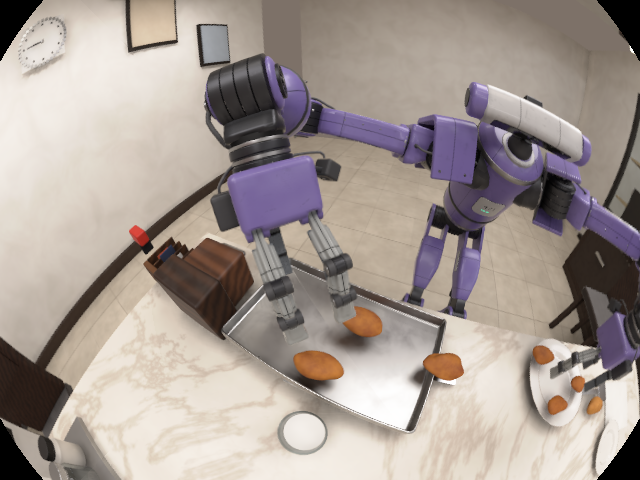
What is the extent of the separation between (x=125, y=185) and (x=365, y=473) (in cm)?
248.3

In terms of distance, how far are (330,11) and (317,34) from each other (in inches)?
22.77

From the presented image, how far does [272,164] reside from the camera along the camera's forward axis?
0.581 feet

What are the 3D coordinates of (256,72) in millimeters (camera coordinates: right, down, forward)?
(-55, -144, 146)

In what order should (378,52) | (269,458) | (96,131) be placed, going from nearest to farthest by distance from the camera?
(269,458)
(96,131)
(378,52)

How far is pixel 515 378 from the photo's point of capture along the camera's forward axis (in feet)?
1.054

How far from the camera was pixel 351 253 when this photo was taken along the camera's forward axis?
1.731 metres

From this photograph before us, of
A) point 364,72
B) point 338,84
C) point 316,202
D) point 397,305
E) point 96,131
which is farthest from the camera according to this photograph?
point 338,84

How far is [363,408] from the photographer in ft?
1.083

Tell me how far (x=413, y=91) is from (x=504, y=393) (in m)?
4.341

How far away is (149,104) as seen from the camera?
138.7cm

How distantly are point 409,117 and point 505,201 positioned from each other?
12.881ft

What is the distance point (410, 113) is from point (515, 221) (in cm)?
266.3

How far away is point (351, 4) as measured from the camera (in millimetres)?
2330

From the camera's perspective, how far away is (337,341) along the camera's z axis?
0.449 metres

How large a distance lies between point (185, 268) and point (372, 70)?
439.3 cm

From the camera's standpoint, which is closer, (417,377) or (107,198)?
(417,377)

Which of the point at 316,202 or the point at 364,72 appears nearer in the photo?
the point at 316,202

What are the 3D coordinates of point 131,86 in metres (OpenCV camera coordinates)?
(-1.710, -1.392, 1.119)

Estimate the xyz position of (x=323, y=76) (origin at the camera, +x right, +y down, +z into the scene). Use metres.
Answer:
(0.070, -3.278, 3.585)

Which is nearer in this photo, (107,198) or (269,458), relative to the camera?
(269,458)

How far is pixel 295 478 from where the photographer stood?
0.235 meters

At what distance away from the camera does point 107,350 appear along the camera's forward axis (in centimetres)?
37.6
